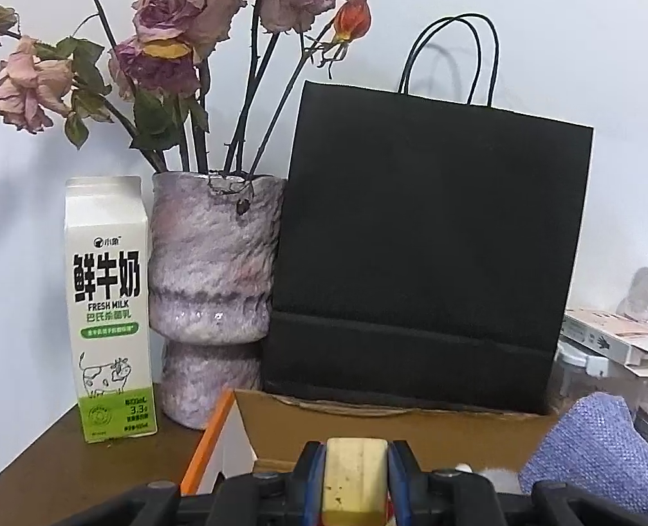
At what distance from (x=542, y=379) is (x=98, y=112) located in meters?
0.450

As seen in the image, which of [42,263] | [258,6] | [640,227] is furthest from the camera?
[42,263]

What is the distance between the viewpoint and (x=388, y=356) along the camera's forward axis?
16.05 inches

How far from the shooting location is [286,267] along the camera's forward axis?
40.9 cm

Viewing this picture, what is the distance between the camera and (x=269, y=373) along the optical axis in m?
0.419

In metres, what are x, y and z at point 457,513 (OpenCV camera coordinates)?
(0.025, 0.047, 0.079)

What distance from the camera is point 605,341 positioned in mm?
382

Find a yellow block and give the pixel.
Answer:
(352, 478)

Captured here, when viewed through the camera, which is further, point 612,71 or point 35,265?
point 35,265

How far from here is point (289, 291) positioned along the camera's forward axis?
0.411 meters

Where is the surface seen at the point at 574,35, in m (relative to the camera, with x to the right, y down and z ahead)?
(0.272, -0.270, 0.446)

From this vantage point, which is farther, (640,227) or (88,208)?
(640,227)

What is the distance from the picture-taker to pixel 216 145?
1.656 ft

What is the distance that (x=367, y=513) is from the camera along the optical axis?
0.119m

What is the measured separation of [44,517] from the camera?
10.89 inches

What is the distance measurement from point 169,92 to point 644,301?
0.530m

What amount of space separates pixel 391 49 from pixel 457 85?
0.079m

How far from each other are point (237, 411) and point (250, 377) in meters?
0.078
